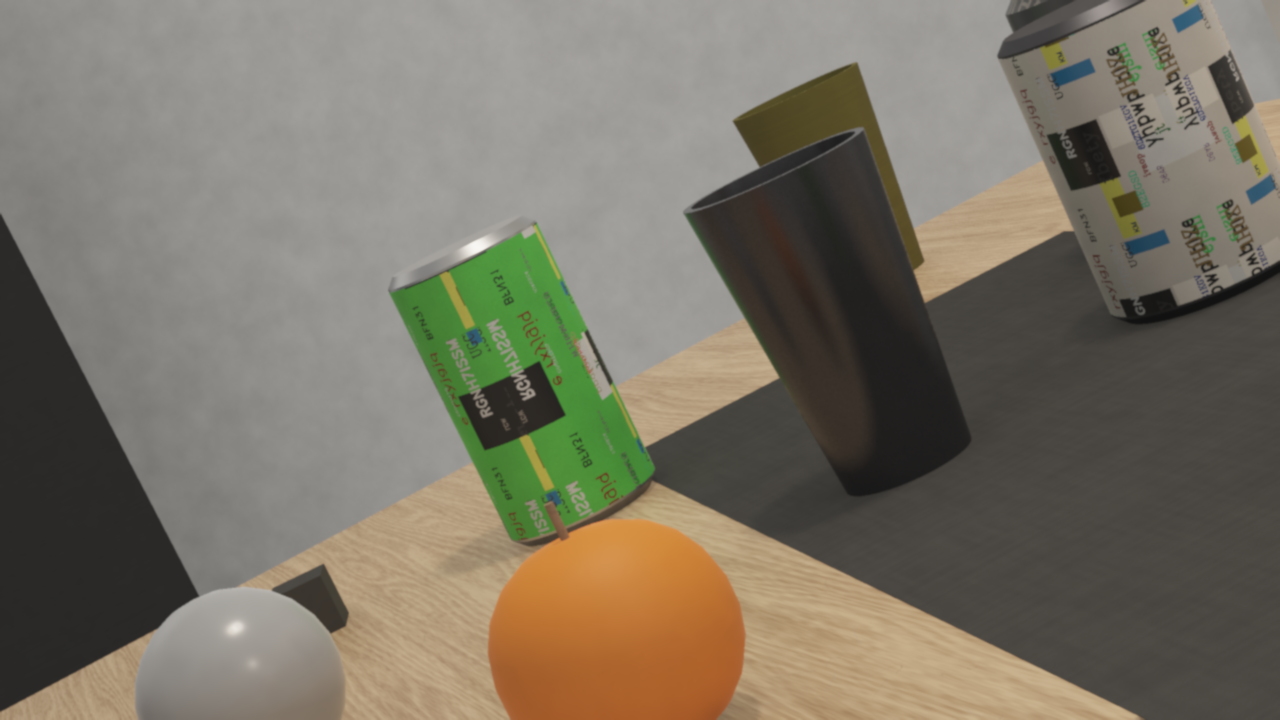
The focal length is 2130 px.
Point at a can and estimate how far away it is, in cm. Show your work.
Pixel: (523, 380)
Edges: (452, 418), (596, 348)
Apparent size = √((596 − 452)² + (418 − 348)²) = 160 px
Real size ≈ 6.4 cm
Depth = focal length × real size / apparent size = 2130 × 6.4 / 160 = 85.2 cm
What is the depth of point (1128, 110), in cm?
71.7
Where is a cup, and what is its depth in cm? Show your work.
Pixel: (837, 309)
Edges: (769, 163), (925, 474)
Apparent size = √((925 − 769)² + (474 − 163)²) = 348 px
Real size ≈ 12.1 cm
Depth = focal length × real size / apparent size = 2130 × 12.1 / 348 = 74.1 cm
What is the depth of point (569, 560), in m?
0.53
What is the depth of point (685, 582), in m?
0.53
